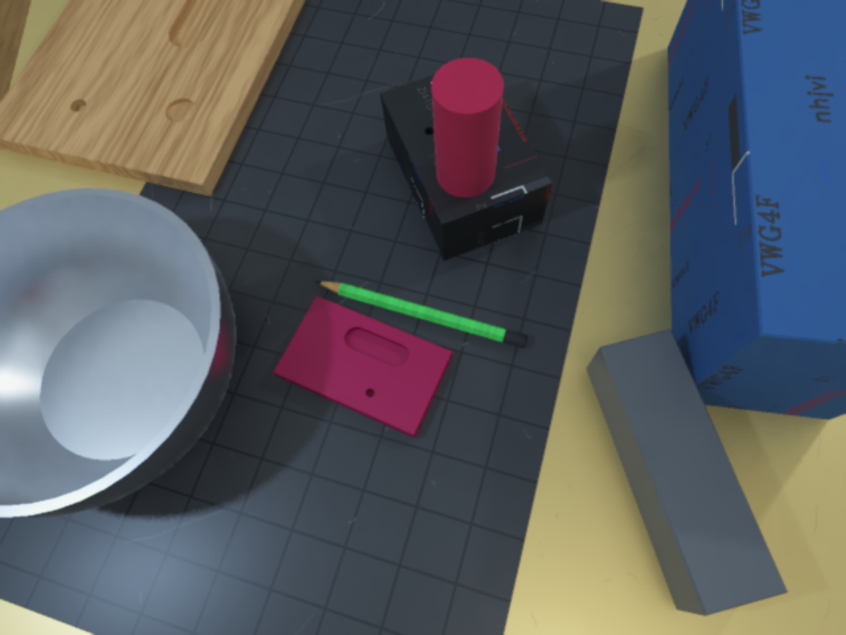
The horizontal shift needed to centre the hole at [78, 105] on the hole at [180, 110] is 7.0cm.
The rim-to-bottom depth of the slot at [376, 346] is 0.4cm.
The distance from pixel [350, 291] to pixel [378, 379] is 5.4cm.
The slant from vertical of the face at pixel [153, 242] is 21°.
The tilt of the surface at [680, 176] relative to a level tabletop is 90°.
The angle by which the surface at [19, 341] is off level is 50°.
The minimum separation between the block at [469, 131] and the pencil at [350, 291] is 3.2cm.
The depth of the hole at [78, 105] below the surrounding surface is 0.6cm.
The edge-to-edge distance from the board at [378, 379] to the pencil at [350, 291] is 0.7cm.
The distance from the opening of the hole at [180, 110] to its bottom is 0.3cm.
